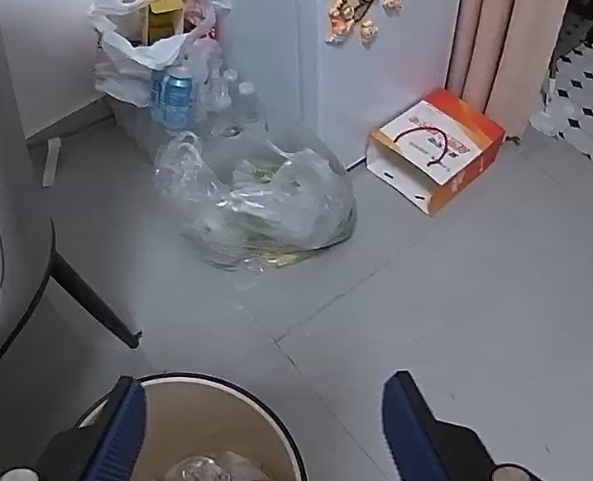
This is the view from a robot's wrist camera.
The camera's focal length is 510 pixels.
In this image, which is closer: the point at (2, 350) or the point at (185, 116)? the point at (2, 350)
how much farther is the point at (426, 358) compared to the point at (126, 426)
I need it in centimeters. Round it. 82 cm
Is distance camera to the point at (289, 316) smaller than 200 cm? yes
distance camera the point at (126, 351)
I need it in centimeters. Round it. 93 cm
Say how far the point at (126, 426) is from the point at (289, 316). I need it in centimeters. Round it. 88 cm
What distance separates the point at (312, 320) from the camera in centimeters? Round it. 97 cm
